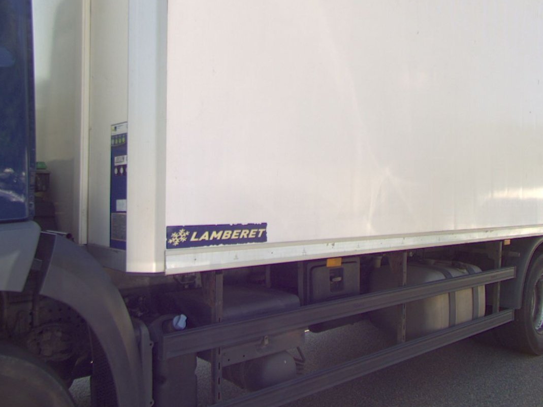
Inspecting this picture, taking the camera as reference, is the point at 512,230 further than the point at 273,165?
Yes

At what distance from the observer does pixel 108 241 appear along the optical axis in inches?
98.7

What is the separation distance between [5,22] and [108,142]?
29.9 inches

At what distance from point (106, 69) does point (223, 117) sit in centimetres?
71

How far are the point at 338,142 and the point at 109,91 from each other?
1287 mm

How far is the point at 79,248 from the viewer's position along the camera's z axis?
2706 mm

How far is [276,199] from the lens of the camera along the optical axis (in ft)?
8.46

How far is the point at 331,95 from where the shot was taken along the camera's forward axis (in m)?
2.87

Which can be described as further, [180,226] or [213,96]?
[213,96]

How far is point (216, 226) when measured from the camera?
2291 millimetres

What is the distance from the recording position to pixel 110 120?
2419 millimetres

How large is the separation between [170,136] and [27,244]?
89cm

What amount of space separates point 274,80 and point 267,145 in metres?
0.32

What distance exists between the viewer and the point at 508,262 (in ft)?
16.1

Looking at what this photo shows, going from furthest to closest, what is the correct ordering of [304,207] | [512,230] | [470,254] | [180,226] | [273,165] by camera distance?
[470,254], [512,230], [304,207], [273,165], [180,226]

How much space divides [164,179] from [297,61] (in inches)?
38.9

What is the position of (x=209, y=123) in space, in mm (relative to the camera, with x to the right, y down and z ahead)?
(-287, -354, 2306)

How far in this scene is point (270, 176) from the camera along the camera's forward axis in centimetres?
254

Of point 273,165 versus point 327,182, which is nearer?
point 273,165

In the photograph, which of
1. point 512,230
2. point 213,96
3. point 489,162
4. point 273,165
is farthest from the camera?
point 512,230

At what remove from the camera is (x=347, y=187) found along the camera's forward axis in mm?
2953

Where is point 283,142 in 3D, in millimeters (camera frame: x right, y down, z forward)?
(60, -301, 2597)

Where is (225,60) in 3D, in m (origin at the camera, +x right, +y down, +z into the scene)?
(-0.21, -0.63, 2.30)
